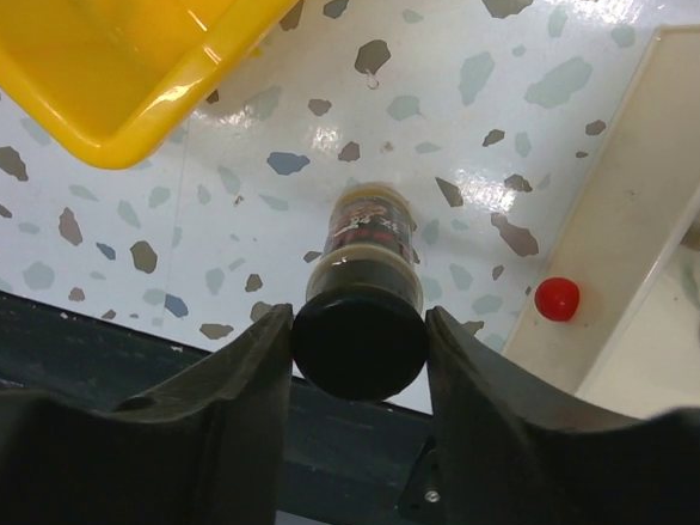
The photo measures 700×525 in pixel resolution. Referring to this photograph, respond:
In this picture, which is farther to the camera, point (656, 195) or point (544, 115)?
point (544, 115)

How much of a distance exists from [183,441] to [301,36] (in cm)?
18.2

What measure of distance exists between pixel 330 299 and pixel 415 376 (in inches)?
1.33

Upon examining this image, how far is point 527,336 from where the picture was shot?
0.762 feet

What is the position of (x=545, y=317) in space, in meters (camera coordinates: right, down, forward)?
(0.086, 0.024, 0.203)

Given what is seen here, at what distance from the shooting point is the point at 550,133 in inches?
8.06

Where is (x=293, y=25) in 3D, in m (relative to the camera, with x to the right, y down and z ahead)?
(-0.024, -0.099, 0.197)

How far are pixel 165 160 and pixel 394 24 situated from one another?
12.4 centimetres

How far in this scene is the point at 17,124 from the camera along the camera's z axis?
228 millimetres

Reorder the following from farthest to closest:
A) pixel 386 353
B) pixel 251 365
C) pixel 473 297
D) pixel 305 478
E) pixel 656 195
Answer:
pixel 305 478 → pixel 473 297 → pixel 656 195 → pixel 386 353 → pixel 251 365

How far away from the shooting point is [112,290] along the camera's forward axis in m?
0.265

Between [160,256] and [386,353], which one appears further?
[160,256]

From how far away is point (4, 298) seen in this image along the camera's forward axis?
27.4 centimetres

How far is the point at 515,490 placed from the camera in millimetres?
63

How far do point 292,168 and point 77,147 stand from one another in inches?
3.56

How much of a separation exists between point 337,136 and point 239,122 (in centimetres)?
4.6

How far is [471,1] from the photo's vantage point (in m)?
0.186

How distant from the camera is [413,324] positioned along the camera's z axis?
0.427 ft

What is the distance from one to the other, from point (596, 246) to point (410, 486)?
0.638 ft

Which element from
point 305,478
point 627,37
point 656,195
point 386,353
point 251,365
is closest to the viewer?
point 251,365

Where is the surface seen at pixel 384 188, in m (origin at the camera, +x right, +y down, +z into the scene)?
(0.016, -0.035, 0.224)

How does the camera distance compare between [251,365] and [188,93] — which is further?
[188,93]

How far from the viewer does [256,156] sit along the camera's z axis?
223 mm
